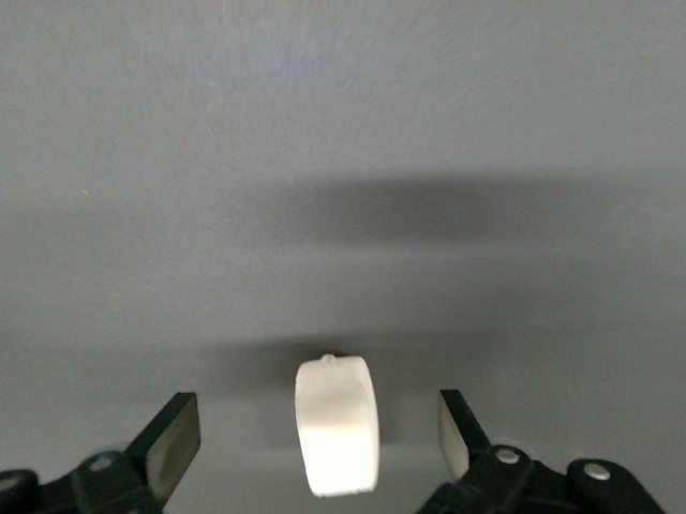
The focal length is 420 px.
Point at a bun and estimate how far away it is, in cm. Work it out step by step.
Position in the image: (338, 426)
Endpoints: (329, 354), (346, 494)
Size in pixels = sqrt((346 - 329)**2 + (494 - 354)**2) = 141 px
Physical size ~ 6.3 cm
Depth = focal length * physical size / size in pixels = 420 * 6.3 / 141 = 18.8 cm
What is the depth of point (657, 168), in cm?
17.8
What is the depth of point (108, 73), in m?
0.17
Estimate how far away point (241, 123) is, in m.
0.18
